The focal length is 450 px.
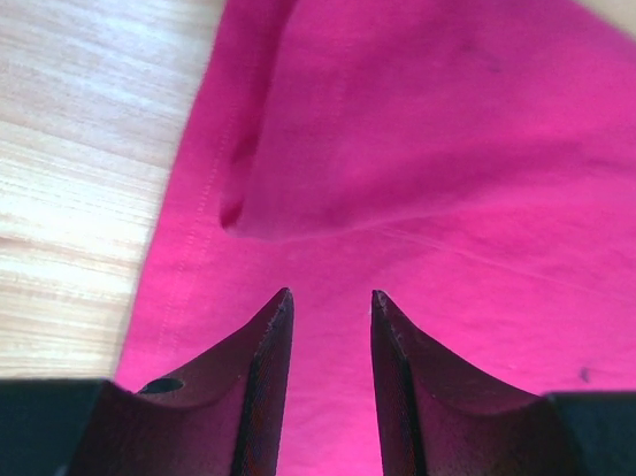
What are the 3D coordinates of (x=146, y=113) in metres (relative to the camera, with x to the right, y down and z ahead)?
(-0.056, -0.041, 0.149)

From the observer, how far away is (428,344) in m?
0.099

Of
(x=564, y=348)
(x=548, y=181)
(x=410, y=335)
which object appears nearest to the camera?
(x=410, y=335)

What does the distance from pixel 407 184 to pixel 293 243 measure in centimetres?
5.3

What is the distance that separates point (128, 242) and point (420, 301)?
0.137m

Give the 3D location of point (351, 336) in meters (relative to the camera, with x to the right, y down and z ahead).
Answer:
(0.017, 0.051, 0.231)

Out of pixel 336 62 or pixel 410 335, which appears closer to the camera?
pixel 410 335

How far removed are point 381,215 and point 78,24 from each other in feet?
0.400

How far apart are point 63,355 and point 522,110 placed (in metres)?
0.223

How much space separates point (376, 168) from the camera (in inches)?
6.77

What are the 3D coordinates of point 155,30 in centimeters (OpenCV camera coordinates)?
(-4.8, -6.2, 13.5)

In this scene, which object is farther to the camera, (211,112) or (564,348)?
(564,348)

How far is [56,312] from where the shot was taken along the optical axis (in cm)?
19.4

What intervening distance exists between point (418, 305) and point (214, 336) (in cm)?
10.1

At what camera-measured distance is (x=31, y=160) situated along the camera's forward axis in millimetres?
153

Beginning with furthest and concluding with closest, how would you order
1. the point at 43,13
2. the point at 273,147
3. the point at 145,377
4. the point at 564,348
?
the point at 564,348, the point at 145,377, the point at 273,147, the point at 43,13

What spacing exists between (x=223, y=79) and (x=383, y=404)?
0.356ft

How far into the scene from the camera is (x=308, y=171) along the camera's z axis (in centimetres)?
16.9

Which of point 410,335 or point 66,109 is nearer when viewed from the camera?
point 410,335

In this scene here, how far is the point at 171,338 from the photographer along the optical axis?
0.214 meters

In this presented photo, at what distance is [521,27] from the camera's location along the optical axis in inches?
5.63

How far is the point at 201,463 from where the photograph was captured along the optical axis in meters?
0.053

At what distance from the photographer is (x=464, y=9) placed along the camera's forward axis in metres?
0.137
